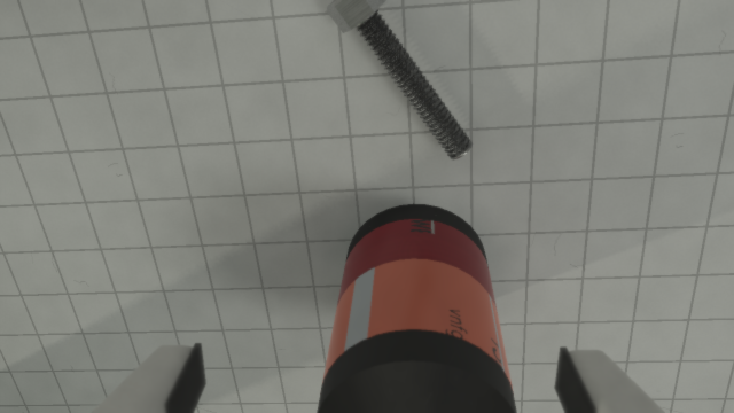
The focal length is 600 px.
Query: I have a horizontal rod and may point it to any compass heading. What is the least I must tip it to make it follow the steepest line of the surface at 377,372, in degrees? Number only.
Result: 56
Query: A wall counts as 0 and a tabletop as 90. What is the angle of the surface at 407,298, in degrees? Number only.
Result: 0
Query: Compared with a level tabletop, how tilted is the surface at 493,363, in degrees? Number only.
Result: 90
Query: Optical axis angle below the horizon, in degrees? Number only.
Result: 62
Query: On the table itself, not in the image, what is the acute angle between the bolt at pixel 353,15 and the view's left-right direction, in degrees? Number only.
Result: 53
